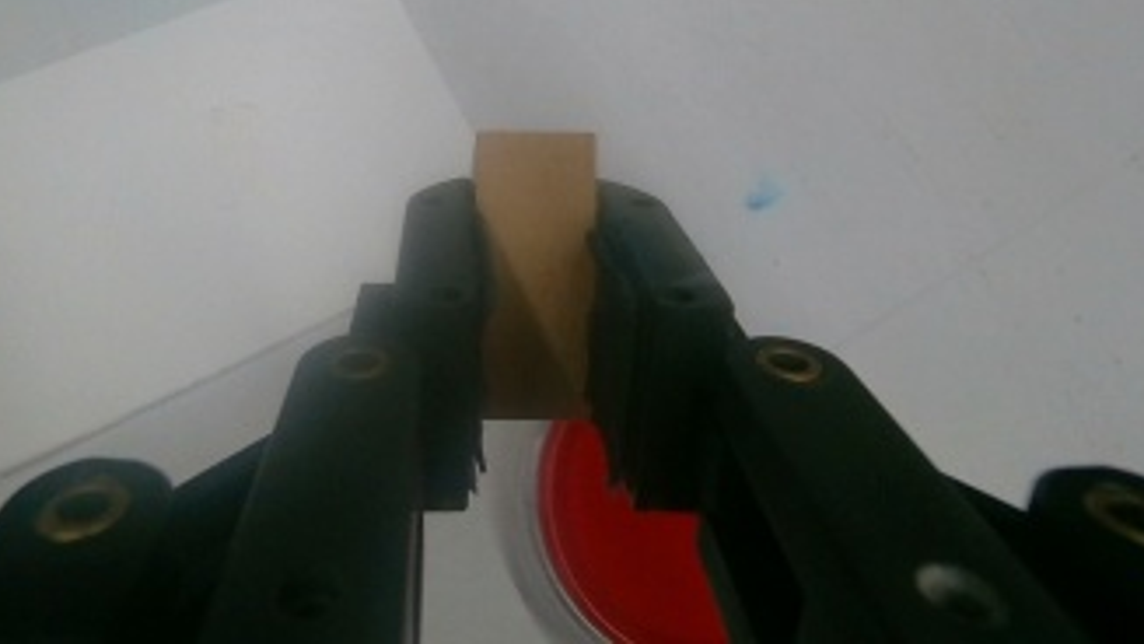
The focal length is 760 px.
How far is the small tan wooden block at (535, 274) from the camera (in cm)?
9.6
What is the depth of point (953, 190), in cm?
22.8
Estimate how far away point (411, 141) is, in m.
0.220
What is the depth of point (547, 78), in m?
0.231
